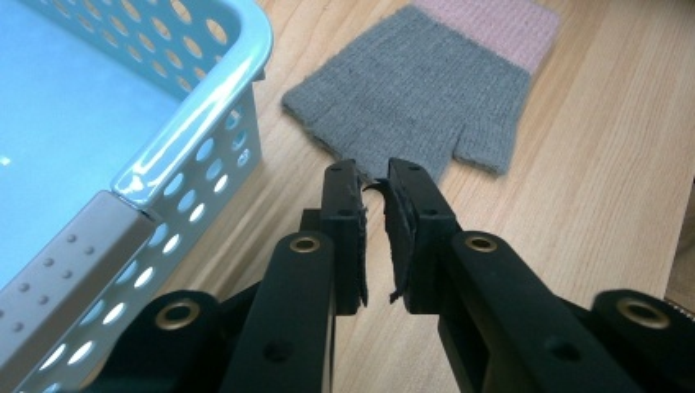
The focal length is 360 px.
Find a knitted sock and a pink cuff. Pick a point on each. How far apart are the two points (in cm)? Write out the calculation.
Knitted sock: pixel (415, 87), depth: about 18.9 cm
Pink cuff: pixel (510, 25), depth: about 20.4 cm
Gap in the image plane: about 7.1 cm
Depth gap = 20.4 - 18.9 = 1.5 cm
Distance = sqrt(gap in the image plane^2 + depth gap^2) = sqrt(7.1^2 + 1.5^2) = 7.3 cm
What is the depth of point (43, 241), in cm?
15.1
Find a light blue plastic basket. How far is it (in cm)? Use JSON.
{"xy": [128, 74], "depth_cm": 18.3}
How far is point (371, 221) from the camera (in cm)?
17.0
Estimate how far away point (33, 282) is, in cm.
7.1
